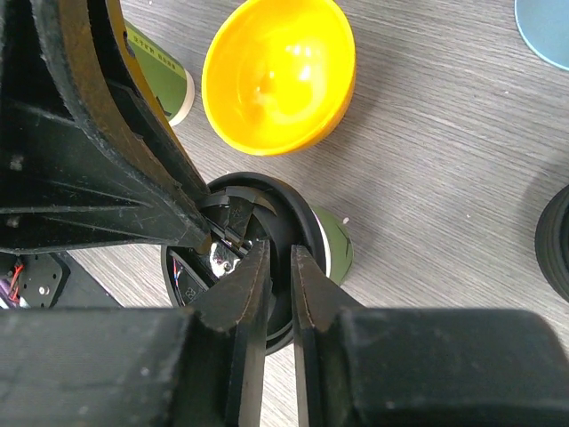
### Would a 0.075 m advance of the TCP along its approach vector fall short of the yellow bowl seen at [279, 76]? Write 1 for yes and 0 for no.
1

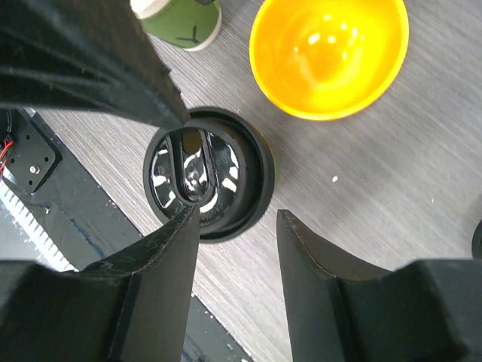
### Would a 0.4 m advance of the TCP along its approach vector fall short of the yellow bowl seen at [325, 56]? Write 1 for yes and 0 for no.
0

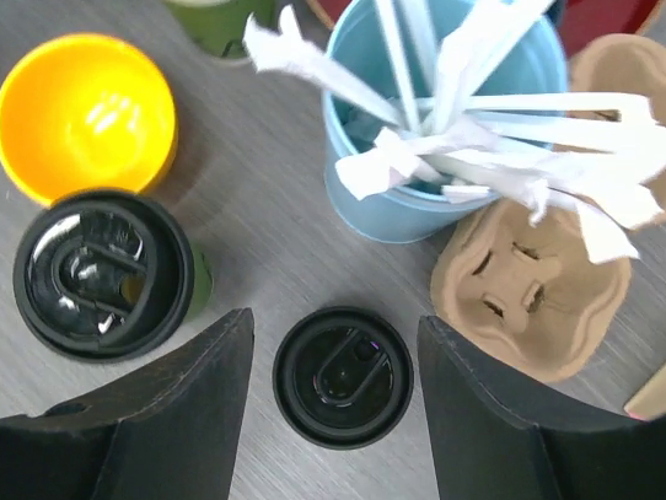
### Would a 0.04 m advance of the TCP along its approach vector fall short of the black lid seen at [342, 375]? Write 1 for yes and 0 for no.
1

